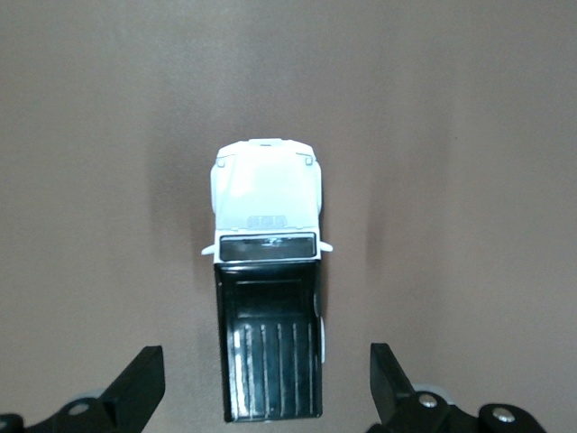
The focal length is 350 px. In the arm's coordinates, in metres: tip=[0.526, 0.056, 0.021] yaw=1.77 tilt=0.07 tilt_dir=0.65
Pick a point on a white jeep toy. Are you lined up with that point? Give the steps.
White jeep toy: pixel (270, 361)
Spot straight below the gripper: (269, 352)
Error right in the picture ≈ 0.001 m
Error up in the picture ≈ 0.007 m (as if seen from straight overhead; perspective puts the point's pixel below the landing spot)
Picture right, in the arm's axes = (cos(yaw), sin(yaw)) = (cos(1.77), sin(1.77)) = (-0.198, 0.980)
Picture up, in the arm's axes = (-sin(yaw), cos(yaw)) = (-0.980, -0.198)
Move = error right × picture right + error up × picture up = 0.001 × (-0.198, 0.980) + 0.007 × (-0.980, -0.198) = (-0.007, 0.000) m
New position = tip + move = (0.526, 0.056) + (-0.007, 0.000) = (0.519, 0.056) m
Distance to move = √((-0.007)² + 0.000²) = 0.007 m
Lined up (within 0.02 m)? 0.007 < 0.02, so yes
